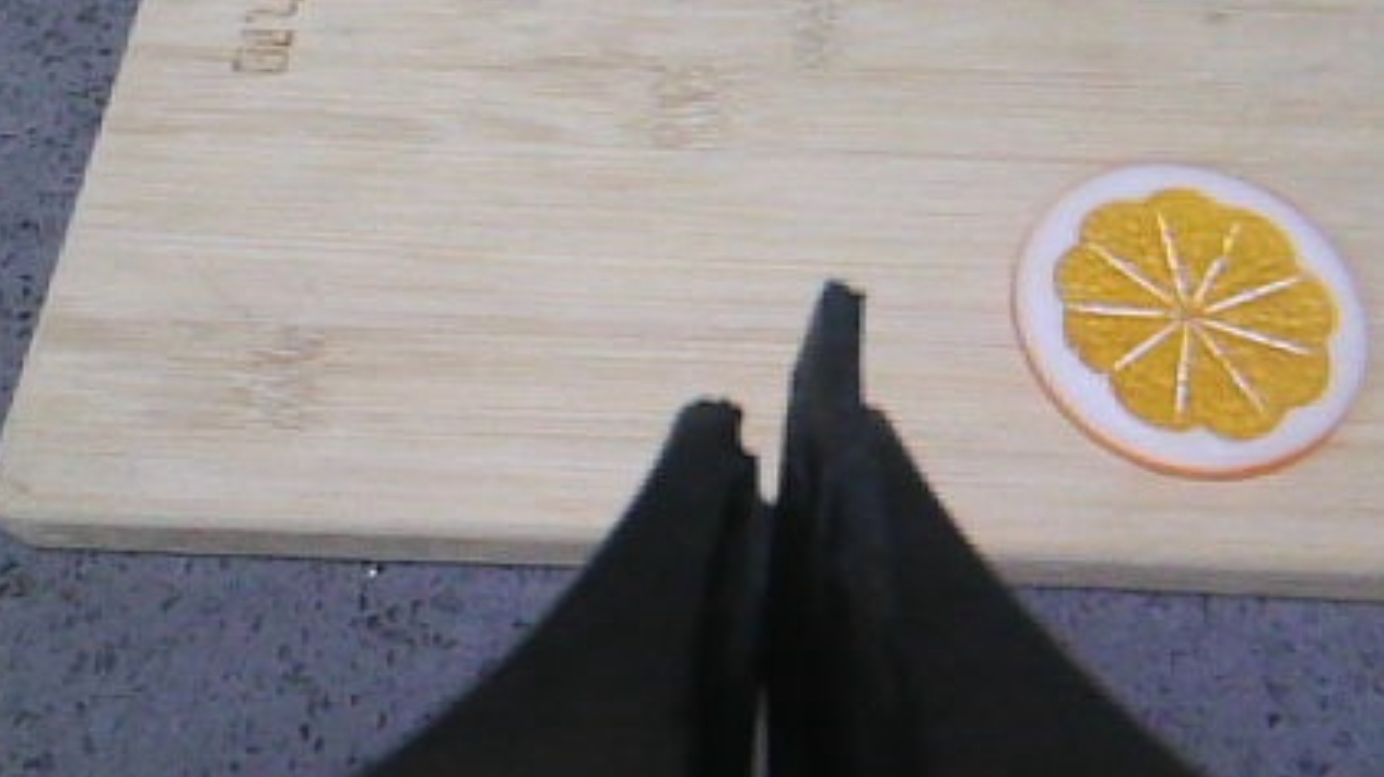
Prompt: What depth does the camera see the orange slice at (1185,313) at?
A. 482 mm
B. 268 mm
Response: B

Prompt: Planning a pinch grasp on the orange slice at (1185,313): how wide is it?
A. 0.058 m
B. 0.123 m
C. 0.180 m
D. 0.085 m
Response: A

